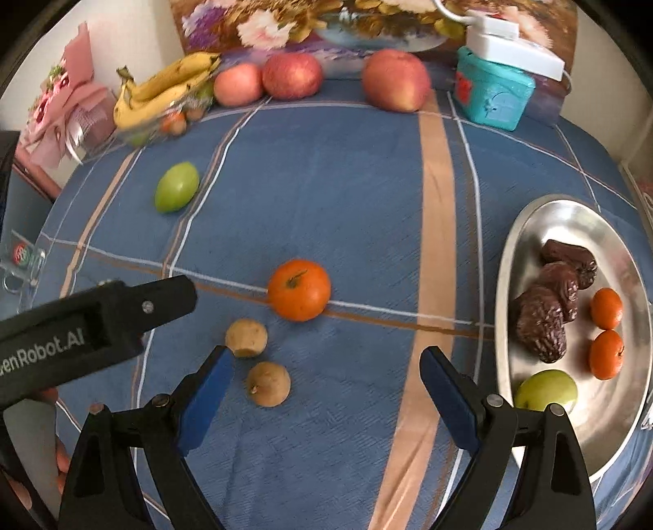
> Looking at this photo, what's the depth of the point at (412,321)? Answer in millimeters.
141 millimeters
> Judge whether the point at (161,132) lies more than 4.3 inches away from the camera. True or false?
true
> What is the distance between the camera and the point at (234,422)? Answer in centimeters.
13.1 centimeters
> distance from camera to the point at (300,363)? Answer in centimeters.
14.1 centimeters
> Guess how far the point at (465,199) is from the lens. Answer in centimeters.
15.9 centimeters
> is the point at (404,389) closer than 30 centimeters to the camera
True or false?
true
